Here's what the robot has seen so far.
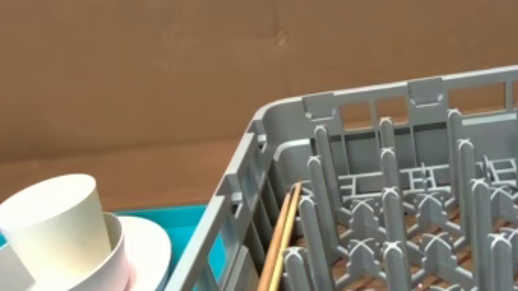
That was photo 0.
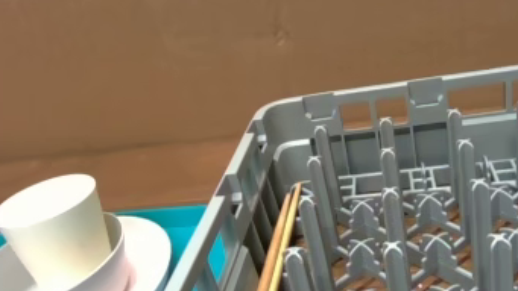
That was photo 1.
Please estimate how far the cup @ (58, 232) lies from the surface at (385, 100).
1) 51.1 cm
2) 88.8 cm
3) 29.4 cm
3
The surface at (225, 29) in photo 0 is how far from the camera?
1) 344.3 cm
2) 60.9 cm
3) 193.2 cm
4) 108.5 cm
2
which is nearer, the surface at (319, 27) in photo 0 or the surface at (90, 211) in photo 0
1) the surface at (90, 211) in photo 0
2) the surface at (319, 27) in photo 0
1
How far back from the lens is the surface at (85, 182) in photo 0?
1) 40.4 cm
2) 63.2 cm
1
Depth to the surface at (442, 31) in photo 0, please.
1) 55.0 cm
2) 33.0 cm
1
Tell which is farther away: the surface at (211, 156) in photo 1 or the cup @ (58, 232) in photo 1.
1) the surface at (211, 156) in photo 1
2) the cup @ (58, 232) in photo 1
1
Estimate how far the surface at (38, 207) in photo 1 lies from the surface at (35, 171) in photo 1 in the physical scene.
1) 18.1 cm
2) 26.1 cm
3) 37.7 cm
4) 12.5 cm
3
